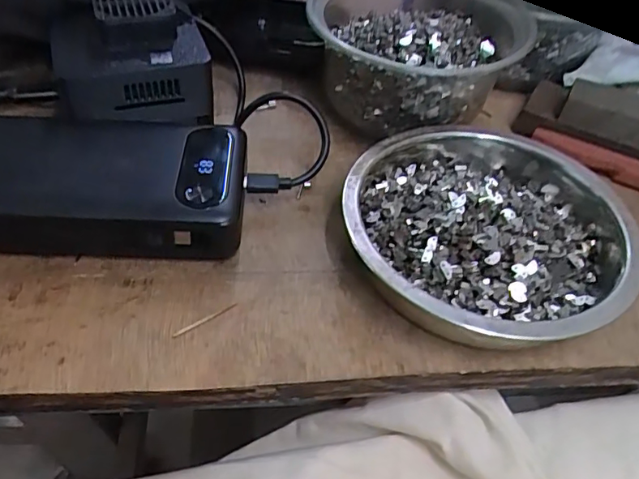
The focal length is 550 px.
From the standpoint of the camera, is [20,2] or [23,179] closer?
[23,179]

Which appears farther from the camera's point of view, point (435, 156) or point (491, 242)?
point (435, 156)

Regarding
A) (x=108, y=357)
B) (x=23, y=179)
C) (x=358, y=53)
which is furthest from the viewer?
(x=358, y=53)

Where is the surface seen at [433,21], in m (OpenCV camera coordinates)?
(0.058, -0.111, 0.282)

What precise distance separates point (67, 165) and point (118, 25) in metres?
0.09

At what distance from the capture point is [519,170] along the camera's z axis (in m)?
0.29

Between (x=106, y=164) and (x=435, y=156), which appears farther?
(x=435, y=156)

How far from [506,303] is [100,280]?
0.17 m

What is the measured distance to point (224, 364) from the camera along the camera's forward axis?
0.21 metres

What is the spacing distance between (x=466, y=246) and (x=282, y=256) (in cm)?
8.0

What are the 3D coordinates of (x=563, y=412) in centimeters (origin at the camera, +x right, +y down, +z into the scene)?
(10.7, 7.7, 24.8)

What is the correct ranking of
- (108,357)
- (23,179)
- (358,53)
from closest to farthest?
(108,357)
(23,179)
(358,53)

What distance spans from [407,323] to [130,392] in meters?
0.11

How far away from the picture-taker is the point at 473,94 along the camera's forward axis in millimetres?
276

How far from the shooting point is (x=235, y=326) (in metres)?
0.22

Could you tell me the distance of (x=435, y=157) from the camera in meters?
0.28

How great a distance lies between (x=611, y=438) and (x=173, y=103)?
259 mm

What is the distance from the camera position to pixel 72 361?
0.20 meters

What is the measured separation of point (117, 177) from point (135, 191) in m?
0.01

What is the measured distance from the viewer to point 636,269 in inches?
8.84

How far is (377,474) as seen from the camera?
0.727ft

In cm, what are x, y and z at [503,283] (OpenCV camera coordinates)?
(7.0, 1.7, 21.3)

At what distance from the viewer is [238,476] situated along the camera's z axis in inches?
8.36
